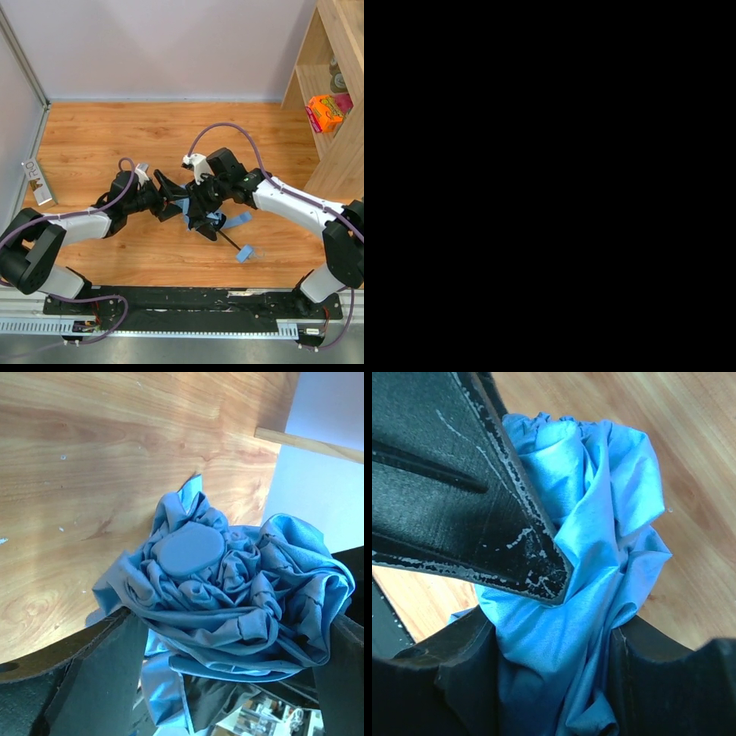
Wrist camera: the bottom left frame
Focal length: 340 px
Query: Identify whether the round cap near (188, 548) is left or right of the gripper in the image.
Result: left
